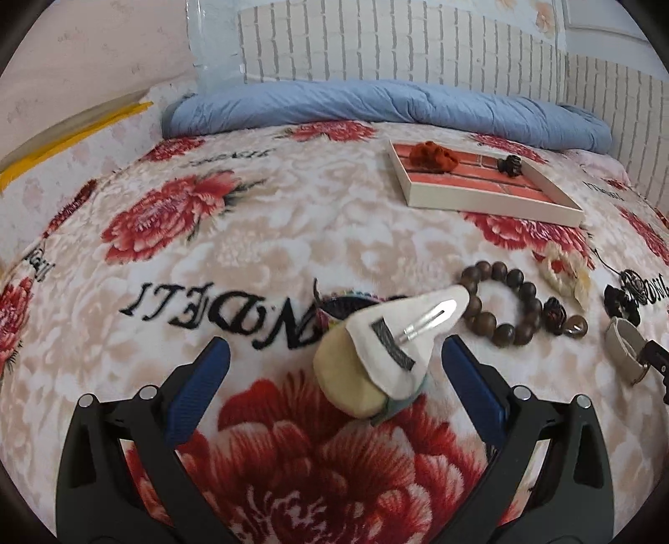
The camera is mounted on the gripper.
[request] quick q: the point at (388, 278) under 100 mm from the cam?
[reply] no
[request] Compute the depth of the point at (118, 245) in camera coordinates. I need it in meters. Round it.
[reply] 0.29 m
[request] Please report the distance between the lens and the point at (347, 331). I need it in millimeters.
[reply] 122 mm
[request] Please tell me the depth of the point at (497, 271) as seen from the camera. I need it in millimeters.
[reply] 215 mm
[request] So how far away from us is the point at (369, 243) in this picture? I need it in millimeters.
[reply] 260 mm
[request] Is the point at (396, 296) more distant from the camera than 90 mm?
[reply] yes
